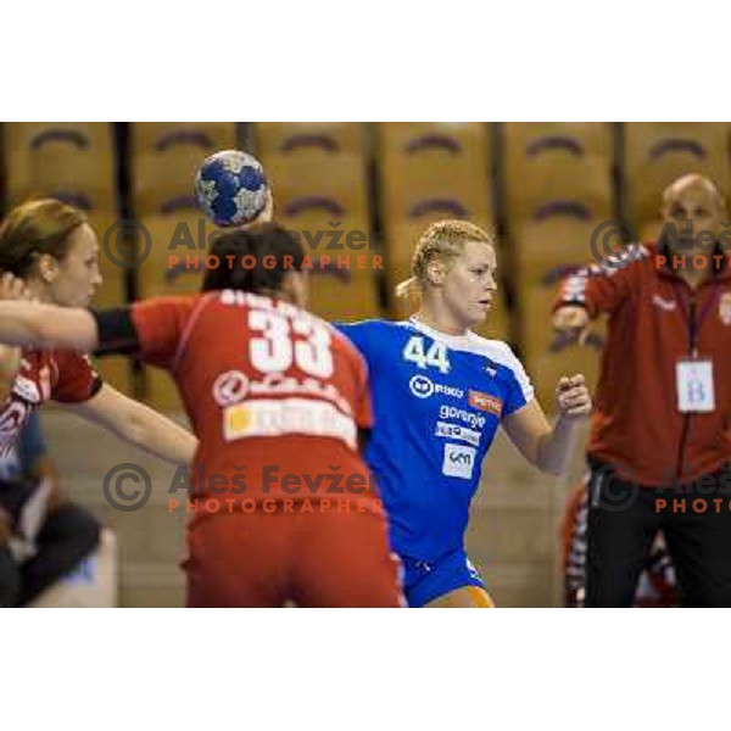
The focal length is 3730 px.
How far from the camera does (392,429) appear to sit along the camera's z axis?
1015 cm

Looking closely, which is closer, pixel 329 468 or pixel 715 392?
pixel 329 468

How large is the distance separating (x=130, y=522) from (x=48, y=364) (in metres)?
6.10

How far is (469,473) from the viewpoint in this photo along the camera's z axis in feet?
34.0

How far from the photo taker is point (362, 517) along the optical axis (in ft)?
28.0

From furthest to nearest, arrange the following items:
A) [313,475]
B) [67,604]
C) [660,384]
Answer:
[67,604] > [660,384] > [313,475]

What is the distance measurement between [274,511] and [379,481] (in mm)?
1810

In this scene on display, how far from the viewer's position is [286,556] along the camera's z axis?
27.5 feet

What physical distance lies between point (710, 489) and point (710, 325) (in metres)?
0.66

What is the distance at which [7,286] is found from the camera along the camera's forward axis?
10076mm

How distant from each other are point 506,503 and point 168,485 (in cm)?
152

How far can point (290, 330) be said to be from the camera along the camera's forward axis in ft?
28.3

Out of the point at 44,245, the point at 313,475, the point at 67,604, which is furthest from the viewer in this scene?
the point at 67,604

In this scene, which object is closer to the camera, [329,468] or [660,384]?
[329,468]

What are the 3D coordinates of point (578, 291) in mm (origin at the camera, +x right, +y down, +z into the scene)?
(714, -247, 12524)

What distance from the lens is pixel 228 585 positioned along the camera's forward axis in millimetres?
8454

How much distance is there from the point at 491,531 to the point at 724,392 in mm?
3444

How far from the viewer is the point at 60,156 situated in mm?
17009

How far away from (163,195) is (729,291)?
4.48m

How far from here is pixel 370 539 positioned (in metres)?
8.53

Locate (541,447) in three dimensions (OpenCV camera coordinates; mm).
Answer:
(486, 227, 10292)

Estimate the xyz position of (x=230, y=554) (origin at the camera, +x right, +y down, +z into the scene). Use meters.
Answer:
(-0.30, 0.43, 8.39)

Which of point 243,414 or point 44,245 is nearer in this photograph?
point 243,414
